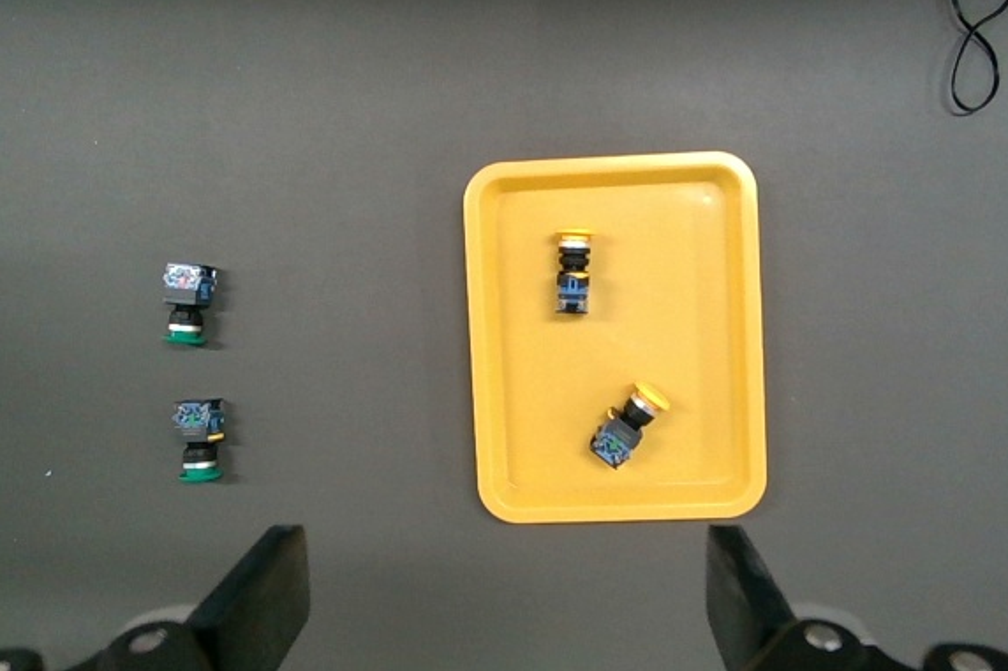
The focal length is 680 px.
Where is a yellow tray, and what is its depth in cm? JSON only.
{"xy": [672, 323], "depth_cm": 64.4}
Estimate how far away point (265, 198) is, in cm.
67.0
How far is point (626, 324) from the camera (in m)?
0.647
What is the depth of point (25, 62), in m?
0.682
